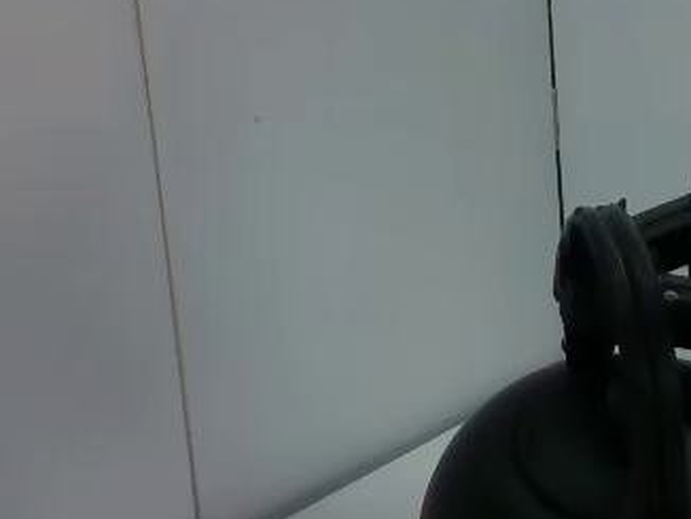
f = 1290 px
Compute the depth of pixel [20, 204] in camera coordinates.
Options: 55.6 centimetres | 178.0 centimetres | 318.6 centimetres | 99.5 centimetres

55.6 centimetres

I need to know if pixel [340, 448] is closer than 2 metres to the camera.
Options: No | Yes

Yes

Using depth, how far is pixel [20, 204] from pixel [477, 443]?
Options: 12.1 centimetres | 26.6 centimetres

26.6 centimetres

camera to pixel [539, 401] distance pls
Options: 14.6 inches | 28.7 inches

14.6 inches

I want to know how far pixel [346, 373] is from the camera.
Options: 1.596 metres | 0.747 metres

0.747 metres

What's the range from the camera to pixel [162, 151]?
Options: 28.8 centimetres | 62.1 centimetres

62.1 centimetres

